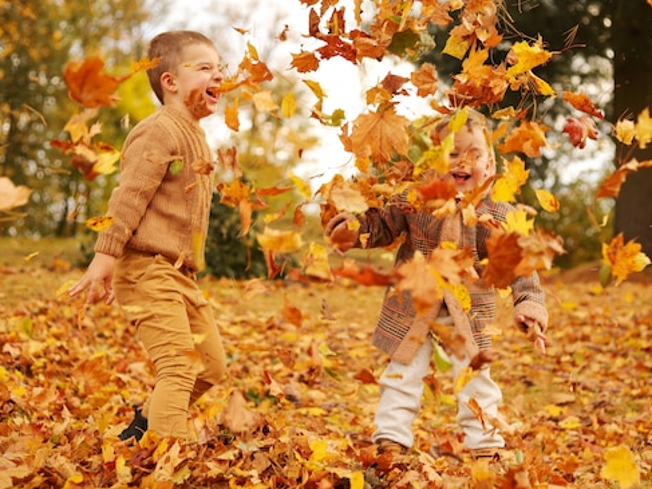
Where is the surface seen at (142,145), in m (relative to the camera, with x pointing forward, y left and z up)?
(2.97, 0.66, 0.36)

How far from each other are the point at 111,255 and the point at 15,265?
6.80 metres

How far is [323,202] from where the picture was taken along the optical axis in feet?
9.53

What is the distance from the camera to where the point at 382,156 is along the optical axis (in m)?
2.60

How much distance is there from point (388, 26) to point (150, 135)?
0.95m

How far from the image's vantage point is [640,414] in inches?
182

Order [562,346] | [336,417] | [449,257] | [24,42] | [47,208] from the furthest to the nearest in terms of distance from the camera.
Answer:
[47,208] > [24,42] > [562,346] > [336,417] > [449,257]

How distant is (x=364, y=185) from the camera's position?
2.82m

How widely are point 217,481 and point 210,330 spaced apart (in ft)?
2.57

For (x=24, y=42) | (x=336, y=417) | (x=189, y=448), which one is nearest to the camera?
(x=189, y=448)

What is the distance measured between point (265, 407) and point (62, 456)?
76.8 inches

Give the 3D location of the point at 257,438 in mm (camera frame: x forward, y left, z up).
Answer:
(2940, 243, -693)

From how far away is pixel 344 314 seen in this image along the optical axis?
25.4 feet

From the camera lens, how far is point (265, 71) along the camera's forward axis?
263 cm

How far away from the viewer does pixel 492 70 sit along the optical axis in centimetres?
270

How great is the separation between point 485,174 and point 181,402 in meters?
1.39

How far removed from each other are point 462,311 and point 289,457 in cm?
89

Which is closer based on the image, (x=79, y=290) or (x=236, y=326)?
(x=79, y=290)

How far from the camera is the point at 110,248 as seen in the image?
2874mm

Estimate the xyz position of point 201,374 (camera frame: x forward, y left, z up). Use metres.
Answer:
(3.14, 0.47, -0.50)

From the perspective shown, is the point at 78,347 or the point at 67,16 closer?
the point at 78,347

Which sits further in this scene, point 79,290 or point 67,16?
point 67,16

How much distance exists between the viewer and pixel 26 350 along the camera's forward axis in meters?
4.67
